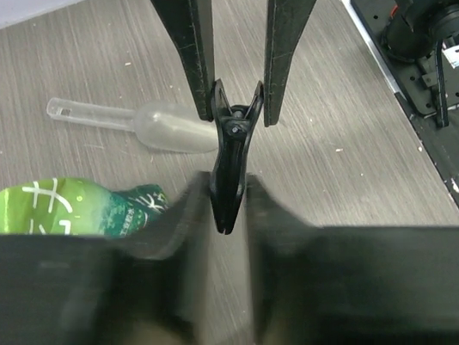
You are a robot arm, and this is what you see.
Q: Is the green litter bag located at (54, 206) located at a straight-line distance greater than 0.09 metres from the gripper's fingertips? True or false?
A: True
Q: If the robot picked up the green litter bag located at (54, 206), would it need to carry it left or right to reach the black plastic clip located at (237, 120)?
A: Right
Q: Relative to the black plastic clip located at (237, 120), is the green litter bag located at (54, 206) farther from or closer to the camera?
A: Farther
Q: Picture-wise, does getting the black plastic clip located at (237, 120) to the green litter bag located at (54, 206) require moving it down or up?
A: Down
